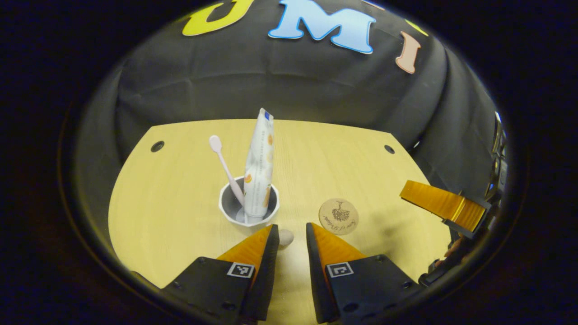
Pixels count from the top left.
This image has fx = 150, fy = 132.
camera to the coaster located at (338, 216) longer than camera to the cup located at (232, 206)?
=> Yes
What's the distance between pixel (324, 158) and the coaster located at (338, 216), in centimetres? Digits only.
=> 20
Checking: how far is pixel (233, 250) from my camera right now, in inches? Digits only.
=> 4
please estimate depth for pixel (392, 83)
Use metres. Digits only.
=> 0.45
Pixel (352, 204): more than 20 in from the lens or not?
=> No
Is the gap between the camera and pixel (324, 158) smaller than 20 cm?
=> No
